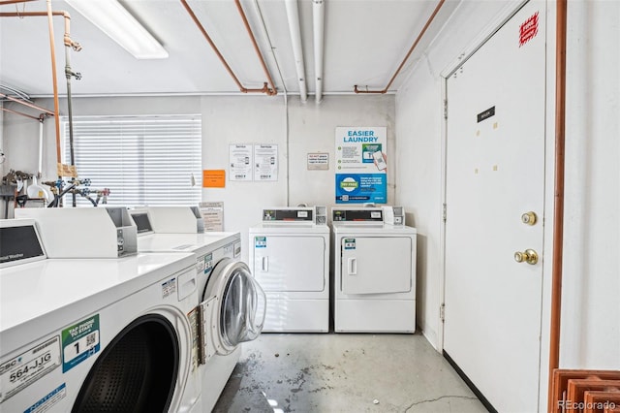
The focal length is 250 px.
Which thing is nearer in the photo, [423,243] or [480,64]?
[480,64]

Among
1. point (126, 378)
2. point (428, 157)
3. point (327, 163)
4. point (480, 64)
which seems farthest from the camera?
point (327, 163)

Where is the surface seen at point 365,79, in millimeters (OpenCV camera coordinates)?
(570, -1304, 2602)

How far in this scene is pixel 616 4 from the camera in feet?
2.66

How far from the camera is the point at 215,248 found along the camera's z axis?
1.38m

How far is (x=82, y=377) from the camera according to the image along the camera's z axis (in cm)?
61

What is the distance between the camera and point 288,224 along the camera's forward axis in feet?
8.16

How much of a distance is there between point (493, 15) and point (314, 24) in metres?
1.00

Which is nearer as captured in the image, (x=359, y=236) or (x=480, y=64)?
(x=480, y=64)

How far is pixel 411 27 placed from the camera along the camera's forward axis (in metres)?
1.84

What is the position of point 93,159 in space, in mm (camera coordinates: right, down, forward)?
(-2618, -568, 3074)

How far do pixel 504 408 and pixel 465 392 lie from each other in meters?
0.30

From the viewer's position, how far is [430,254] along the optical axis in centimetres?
211

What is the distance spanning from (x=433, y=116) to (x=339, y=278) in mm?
1538

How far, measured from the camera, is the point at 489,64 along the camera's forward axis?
4.56ft

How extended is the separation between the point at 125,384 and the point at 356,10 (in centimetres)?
230

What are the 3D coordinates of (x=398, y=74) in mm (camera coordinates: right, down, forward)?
(868, -1295, 2490)

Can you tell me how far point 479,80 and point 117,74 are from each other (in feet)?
10.3

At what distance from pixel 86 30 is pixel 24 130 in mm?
2090

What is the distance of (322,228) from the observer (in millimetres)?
2316

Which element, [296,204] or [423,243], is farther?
[296,204]

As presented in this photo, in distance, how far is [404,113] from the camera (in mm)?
2672

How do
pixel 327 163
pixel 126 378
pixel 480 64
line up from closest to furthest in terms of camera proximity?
1. pixel 126 378
2. pixel 480 64
3. pixel 327 163
